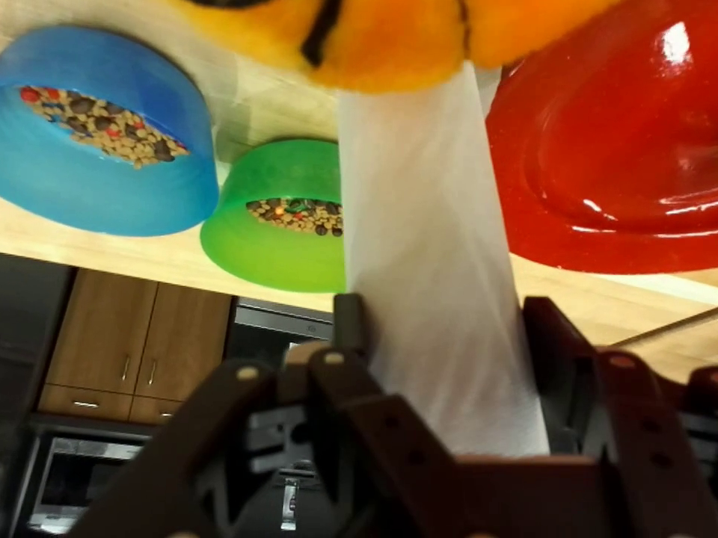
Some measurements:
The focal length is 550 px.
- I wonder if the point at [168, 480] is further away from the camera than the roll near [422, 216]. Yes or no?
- no
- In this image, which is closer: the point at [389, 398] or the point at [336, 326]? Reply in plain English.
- The point at [389, 398] is in front.
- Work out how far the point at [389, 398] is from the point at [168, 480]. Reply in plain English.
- Around 4.0 cm.
